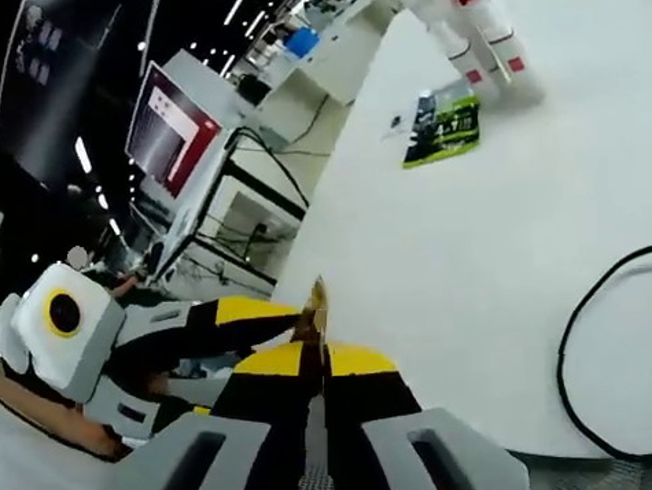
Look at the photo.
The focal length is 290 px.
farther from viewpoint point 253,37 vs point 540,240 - Point 253,37.
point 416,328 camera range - 22.8 cm.
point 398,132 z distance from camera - 40.2 cm.
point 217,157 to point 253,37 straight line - 525.8 cm.
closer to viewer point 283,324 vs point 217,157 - Point 283,324.
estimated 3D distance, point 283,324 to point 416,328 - 12.8 cm.
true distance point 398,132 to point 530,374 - 36.6 cm.
